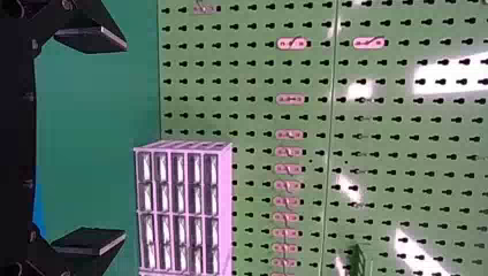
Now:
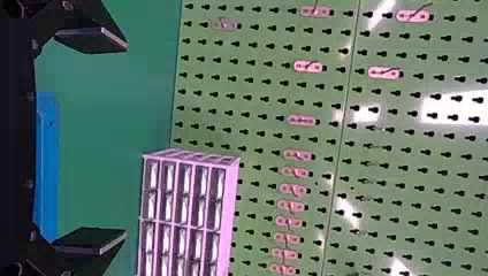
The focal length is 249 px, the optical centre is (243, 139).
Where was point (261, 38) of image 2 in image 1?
[242, 19]
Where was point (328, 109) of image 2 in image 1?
[316, 85]
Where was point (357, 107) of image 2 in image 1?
[344, 80]
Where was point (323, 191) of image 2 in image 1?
[318, 168]
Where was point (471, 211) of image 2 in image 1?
[464, 172]
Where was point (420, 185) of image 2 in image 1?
[413, 153]
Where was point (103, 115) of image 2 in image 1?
[85, 110]
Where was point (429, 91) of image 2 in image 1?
[416, 57]
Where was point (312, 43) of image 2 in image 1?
[294, 19]
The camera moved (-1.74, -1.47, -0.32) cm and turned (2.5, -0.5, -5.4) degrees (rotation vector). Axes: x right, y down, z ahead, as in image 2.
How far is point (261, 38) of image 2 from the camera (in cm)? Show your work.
In image 1: (242, 19)
Lens distortion: small
Without the rotation = (242, 19) rotated by (-2.5, 0.5, 5.4) degrees = (255, 33)
Shift in x = 255 - 261 = -6 px, too small to triangulate
Depth ≈ 69.4 cm
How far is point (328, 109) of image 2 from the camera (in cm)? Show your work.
In image 1: (316, 85)
Lens distortion: small
Without the rotation = (316, 85) rotated by (-2.5, 0.5, 5.4) degrees = (322, 103)
Shift in x = 322 - 328 = -6 px, too small to triangulate
Depth ≈ 68.4 cm
